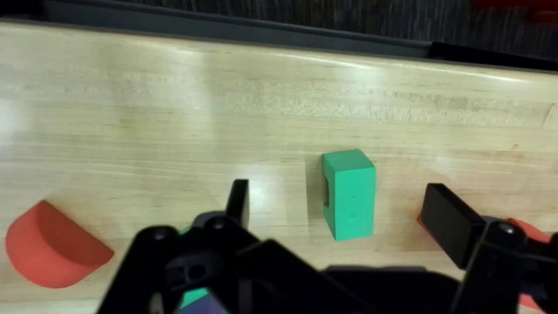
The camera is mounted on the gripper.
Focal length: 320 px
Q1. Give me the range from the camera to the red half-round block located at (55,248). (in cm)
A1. Approx. 25.9 cm

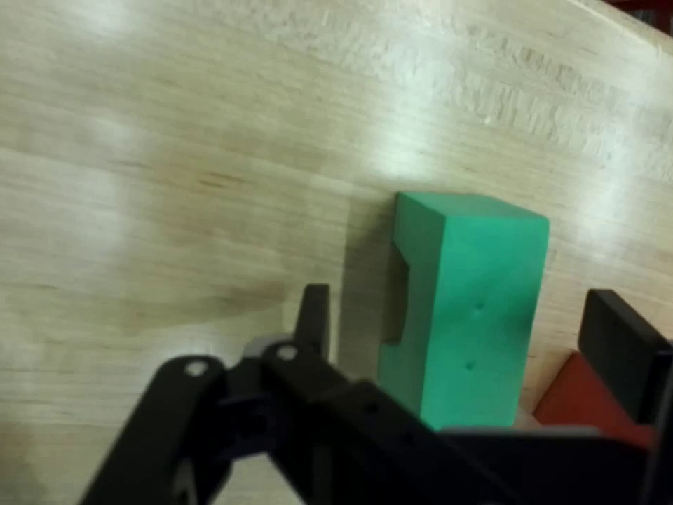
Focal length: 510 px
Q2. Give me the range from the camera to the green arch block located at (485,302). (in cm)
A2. Approx. 14.6 cm

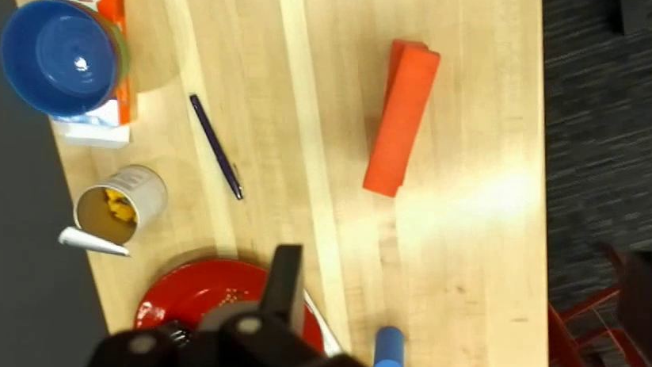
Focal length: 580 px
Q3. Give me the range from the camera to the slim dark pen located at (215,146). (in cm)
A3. Approx. 72.1 cm

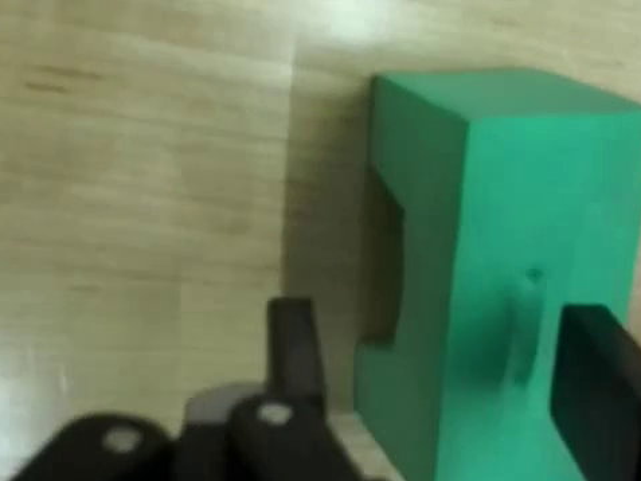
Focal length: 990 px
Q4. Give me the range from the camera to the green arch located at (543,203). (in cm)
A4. Approx. 16.3 cm

